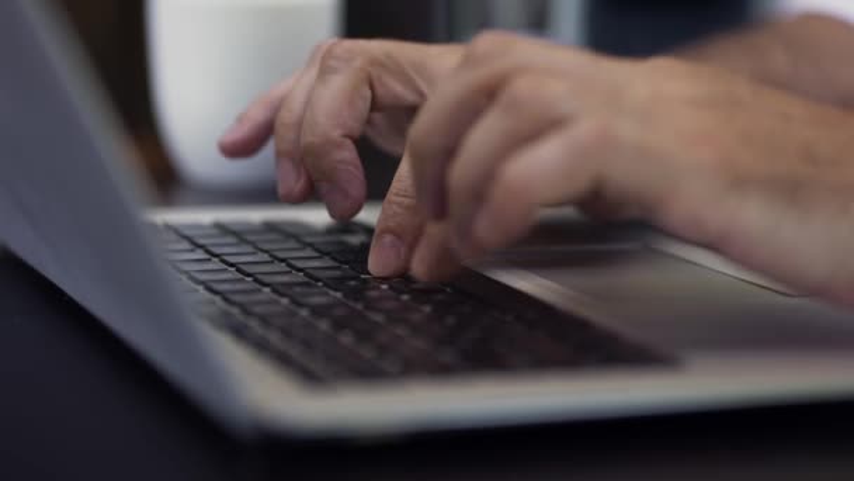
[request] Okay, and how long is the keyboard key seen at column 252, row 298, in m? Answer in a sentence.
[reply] End to end, the keyboard key seen at column 252, row 298 spans about 0.018 metres.
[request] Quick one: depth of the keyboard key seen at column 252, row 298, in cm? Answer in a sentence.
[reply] The z-distance from the camera to the keyboard key seen at column 252, row 298 is 62.4 centimetres.
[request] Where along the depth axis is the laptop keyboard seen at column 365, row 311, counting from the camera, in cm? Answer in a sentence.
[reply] The camera is separated from the laptop keyboard seen at column 365, row 311 by 60.3 centimetres.
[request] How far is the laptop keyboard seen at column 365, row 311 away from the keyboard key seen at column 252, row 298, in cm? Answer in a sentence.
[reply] The distance of the laptop keyboard seen at column 365, row 311 from the keyboard key seen at column 252, row 298 is about 4.2 centimetres.
